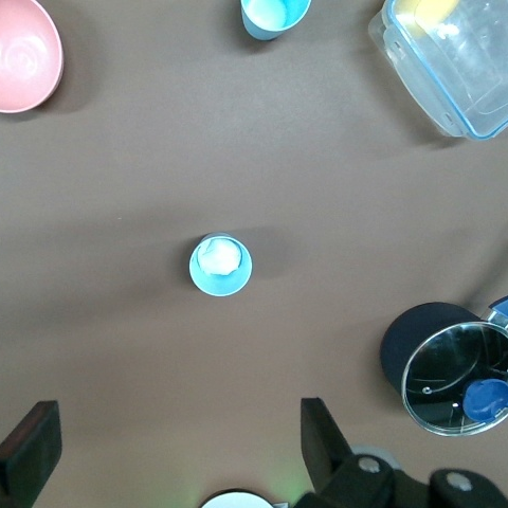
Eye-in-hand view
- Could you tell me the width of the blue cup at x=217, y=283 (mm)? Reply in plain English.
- In reality, the blue cup at x=217, y=283 is 84 mm wide.
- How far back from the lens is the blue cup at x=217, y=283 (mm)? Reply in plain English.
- The picture puts the blue cup at x=217, y=283 at a depth of 551 mm.
